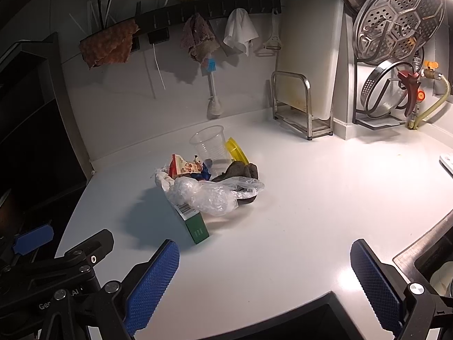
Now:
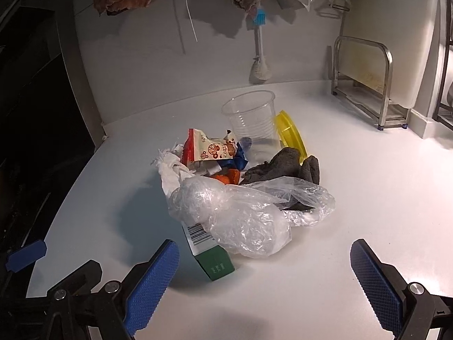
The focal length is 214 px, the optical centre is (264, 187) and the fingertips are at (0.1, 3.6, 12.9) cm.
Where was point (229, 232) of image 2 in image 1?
[203, 201]
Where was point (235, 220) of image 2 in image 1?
[205, 195]
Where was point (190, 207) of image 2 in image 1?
[181, 190]
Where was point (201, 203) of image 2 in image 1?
[187, 188]
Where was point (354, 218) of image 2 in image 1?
[283, 198]
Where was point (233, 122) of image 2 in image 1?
[198, 149]
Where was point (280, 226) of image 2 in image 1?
[229, 197]
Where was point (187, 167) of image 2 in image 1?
[172, 179]
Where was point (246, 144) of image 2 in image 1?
[208, 163]
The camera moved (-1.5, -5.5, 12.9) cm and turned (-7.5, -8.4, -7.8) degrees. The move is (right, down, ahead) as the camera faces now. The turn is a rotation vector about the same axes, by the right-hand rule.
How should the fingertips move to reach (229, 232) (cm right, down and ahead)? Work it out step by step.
In image 1: (203, 201)
Lens distortion: small
Without the rotation = (203, 201) rotated by (7.5, 8.4, 7.8) degrees = (236, 167)
Shift in y = 167 − 232 = -65 px
Pixels from centre = 167 − 187 = -20 px
Depth = (focal length × move down − pixels from centre × move ahead) / shift = (214 × (-5.5) − (-20) × 12.9) / (-65) = (-1177 − (-258)) / (-65) = -919 / (-65) = 14.1 cm
Right of the camera = (x − centre x) × depth / focal length = (229 − 264) × 14.1 / 214 = -2.3 cm
Down from the camera = (y − centre y) × depth / focal length = (232 − 187) × 14.1 / 214 = 3.0 cm
From the fingertips = (right, down, depth) − fingertips = (-2.3, 3.0, 14.1) − (0.1, 3.6, 12.9) = (-2.4, -0.6, 1.2) cm
Would the fingertips close on that exact spot? maybe
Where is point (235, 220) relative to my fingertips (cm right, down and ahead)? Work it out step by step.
In image 1: (205, 195)
Lens distortion: small
Without the rotation = (205, 195) rotated by (7.5, 8.4, 7.8) degrees = (239, 161)
Shift in y = 161 − 220 = -59 px
Pixels from centre = 161 − 187 = -26 px
Depth = (focal length × move down − pixels from centre × move ahead) / shift = (214 × (-5.5) − (-26) × 12.9) / (-59) = (-1177 − (-335.4)) / (-59) = -841.6 / (-59) = 14.3 cm
Right of the camera = (x − centre x) × depth / focal length = (235 − 264) × 14.3 / 214 = -1.9 cm
Down from the camera = (y − centre y) × depth / focal length = (220 − 187) × 14.3 / 214 = 2.2 cm
From the fingertips = (right, down, depth) − fingertips = (-1.9, 2.2, 14.3) − (0.1, 3.6, 12.9) = (-2.0, -1.4, 1.4) cm
Would the fingertips close on that exact spot? no
